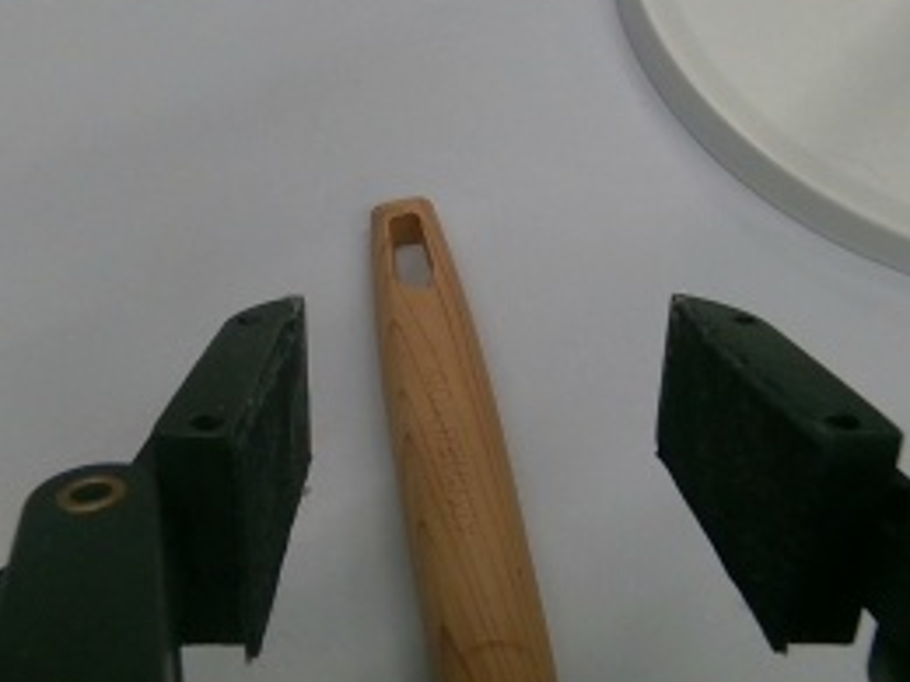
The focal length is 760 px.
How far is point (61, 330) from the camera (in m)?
0.180
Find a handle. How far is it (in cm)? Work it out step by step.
Location: (449, 470)
Endpoints: (400, 476), (506, 454)
Apparent span = √((506 - 400)² + (476 - 454)²) = 108 px
True span ≈ 2.2 cm
Depth = focal length · true span / apparent span = 760 · 2.2 / 108 = 15.5 cm
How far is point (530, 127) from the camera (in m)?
0.212
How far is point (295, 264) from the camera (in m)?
0.190
